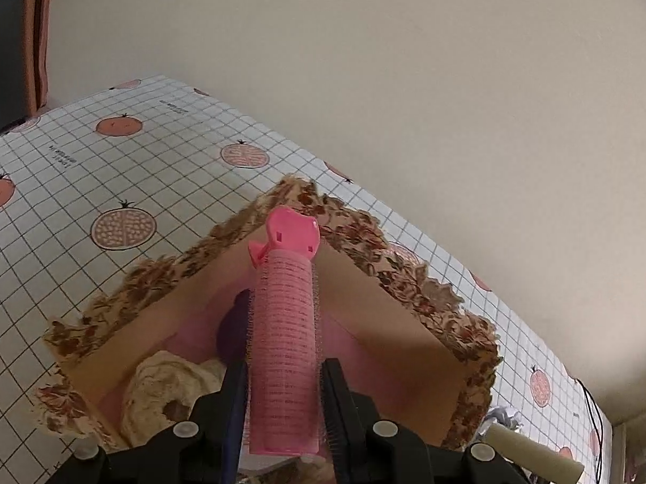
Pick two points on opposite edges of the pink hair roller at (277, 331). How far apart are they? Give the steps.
True size: about 2.7 cm
Opposite edges: (248, 331), (318, 332)
Size in pixels = sqrt((318 - 248)^2 + (332 - 331)^2) = 70 px
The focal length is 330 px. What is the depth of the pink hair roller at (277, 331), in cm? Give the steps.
Distance from the camera = focal length * true size / size in pixels = 330 * 2.7 / 70 = 12.7 cm
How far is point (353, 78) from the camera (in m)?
0.439
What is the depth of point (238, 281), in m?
0.311
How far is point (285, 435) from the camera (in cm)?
10.2
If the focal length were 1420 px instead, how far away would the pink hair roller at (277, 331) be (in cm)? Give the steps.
Distance from the camera = focal length * true size / size in pixels = 1420 * 2.7 / 70 = 54.8 cm
